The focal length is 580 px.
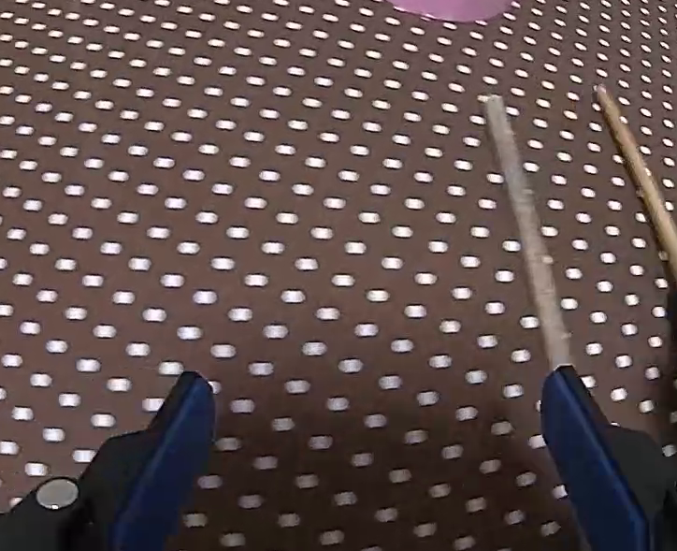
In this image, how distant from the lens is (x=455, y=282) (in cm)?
17.8

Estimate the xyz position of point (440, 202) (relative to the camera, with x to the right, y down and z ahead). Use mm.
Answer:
(34, -24, 190)

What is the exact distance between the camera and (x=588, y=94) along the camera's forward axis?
220 millimetres

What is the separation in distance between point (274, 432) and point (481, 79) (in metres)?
0.15

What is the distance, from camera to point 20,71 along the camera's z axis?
204 mm

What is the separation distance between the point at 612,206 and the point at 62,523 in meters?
0.20

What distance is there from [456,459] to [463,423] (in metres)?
0.01

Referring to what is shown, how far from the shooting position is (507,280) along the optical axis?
0.18 metres

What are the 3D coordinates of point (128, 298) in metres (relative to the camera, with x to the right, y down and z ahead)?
(-0.064, 0.008, 0.169)

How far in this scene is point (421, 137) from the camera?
201 mm

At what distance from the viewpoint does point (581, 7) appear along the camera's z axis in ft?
0.81

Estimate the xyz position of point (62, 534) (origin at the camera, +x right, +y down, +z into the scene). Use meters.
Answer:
(-0.039, 0.036, 0.068)

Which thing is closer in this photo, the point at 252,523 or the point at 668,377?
the point at 252,523

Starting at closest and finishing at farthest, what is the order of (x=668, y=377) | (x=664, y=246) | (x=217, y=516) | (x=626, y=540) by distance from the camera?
(x=626, y=540) → (x=217, y=516) → (x=668, y=377) → (x=664, y=246)

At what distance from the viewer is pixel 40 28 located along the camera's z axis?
21.5 cm

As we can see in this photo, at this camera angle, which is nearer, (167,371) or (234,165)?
(167,371)

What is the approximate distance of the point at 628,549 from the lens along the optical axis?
6.9 cm

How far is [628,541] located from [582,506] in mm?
20

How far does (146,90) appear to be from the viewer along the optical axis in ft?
0.67

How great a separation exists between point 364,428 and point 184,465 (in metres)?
0.07

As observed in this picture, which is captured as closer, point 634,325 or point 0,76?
point 634,325

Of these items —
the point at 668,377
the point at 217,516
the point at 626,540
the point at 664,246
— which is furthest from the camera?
the point at 664,246

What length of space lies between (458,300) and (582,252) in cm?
5.0
